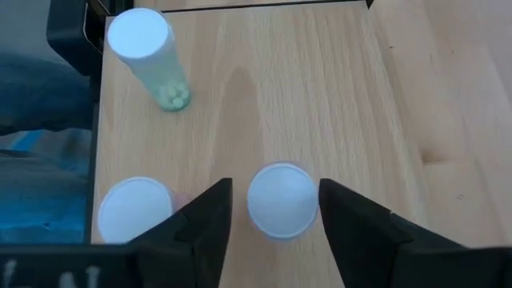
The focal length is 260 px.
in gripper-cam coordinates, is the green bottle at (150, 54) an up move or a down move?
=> up
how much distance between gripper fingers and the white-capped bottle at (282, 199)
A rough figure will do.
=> 19 millimeters
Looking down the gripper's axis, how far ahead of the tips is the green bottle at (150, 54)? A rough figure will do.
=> 20 millimeters
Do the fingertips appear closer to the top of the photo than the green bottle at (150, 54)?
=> no
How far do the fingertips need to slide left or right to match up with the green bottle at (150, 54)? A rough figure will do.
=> left 55 millimeters
